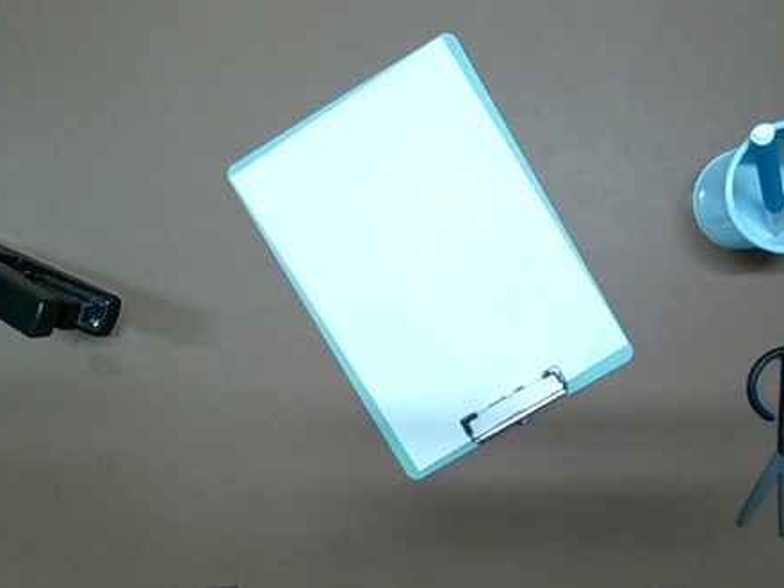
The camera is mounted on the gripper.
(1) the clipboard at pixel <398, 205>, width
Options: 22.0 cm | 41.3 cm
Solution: 22.0 cm
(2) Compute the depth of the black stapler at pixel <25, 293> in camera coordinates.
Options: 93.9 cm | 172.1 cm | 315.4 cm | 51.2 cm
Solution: 51.2 cm
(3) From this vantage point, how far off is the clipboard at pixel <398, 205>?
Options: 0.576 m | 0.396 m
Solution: 0.576 m
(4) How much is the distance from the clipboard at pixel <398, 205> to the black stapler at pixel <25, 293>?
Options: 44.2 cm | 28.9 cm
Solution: 28.9 cm
